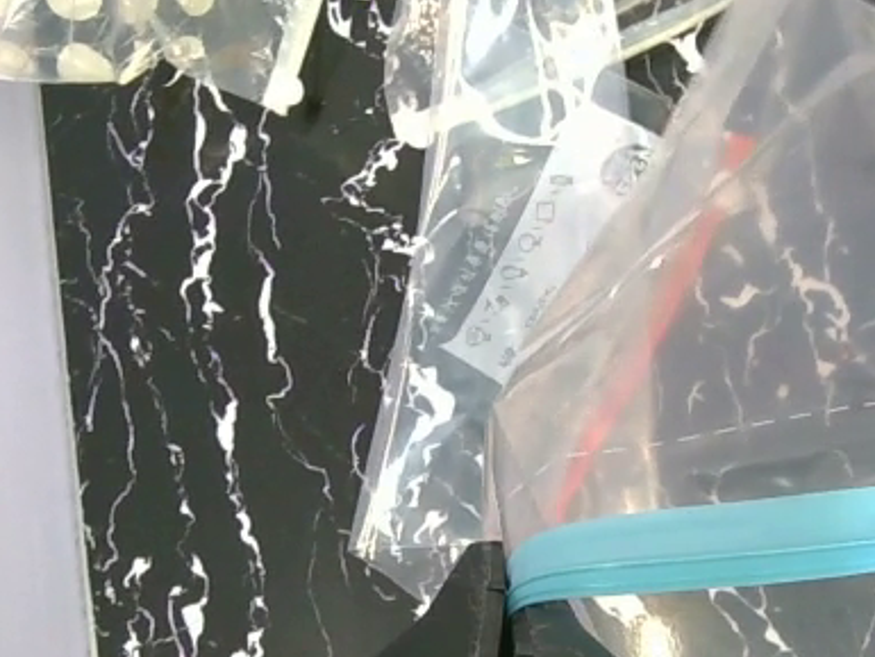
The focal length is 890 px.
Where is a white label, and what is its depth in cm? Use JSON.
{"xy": [598, 160], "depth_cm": 42.0}
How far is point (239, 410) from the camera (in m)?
0.492
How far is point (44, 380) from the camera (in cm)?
54.0
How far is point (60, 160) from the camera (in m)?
0.547
